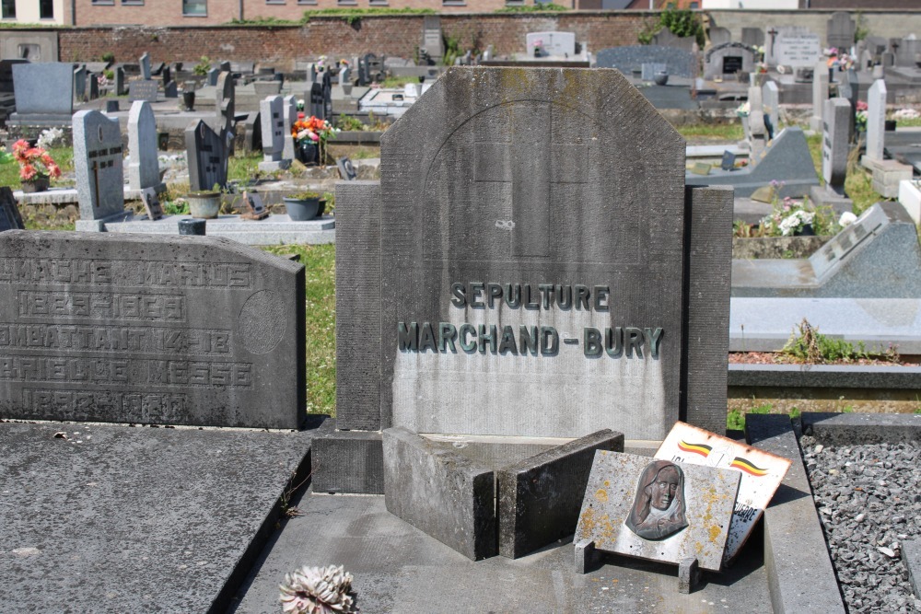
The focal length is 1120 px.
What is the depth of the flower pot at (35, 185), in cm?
1500.8
